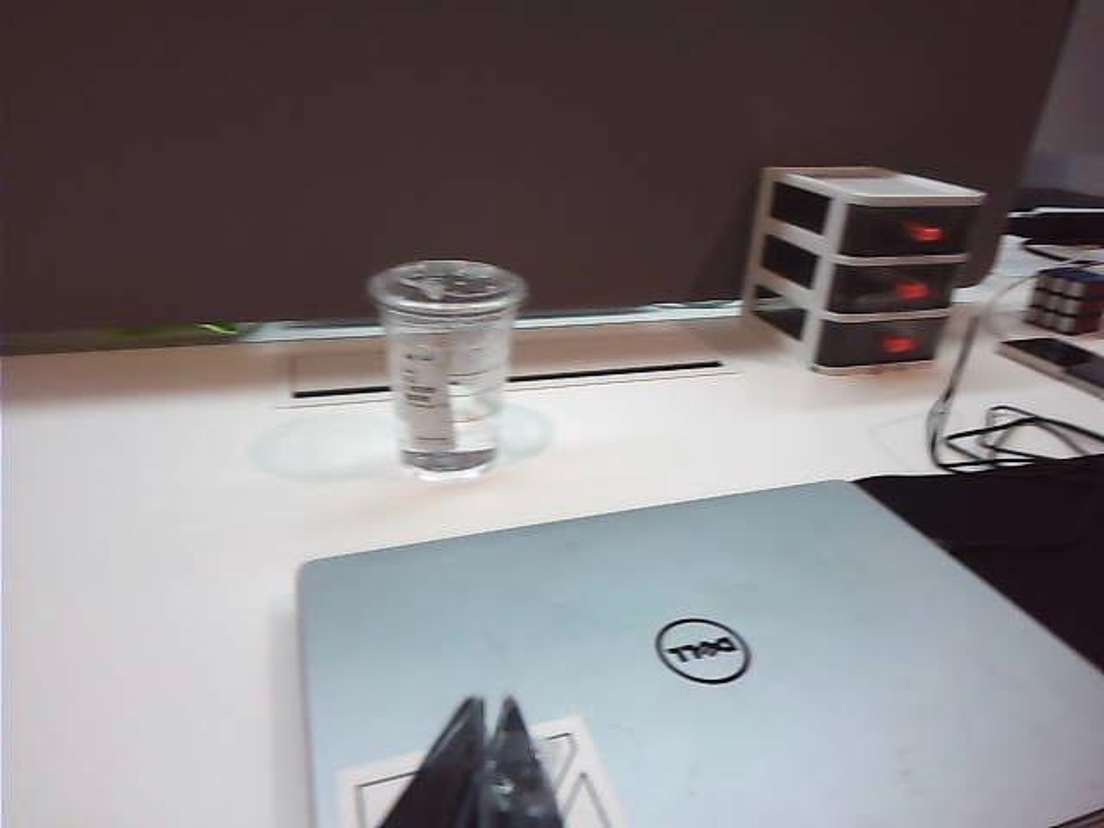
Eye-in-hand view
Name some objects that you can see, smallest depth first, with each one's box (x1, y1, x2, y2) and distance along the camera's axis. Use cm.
1. silver Dell laptop: [300, 483, 1104, 828]; 33.5 cm
2. clear plastic cup: [369, 260, 526, 478]; 44.5 cm
3. black cloth: [856, 455, 1104, 669]; 46.2 cm
4. black cable: [926, 274, 1104, 473]; 57.6 cm
5. small plastic drawer organizer: [745, 167, 985, 373]; 66.4 cm
6. black smartphone: [997, 338, 1104, 398]; 76.7 cm
7. Rubik's cube: [1025, 267, 1104, 335]; 83.2 cm

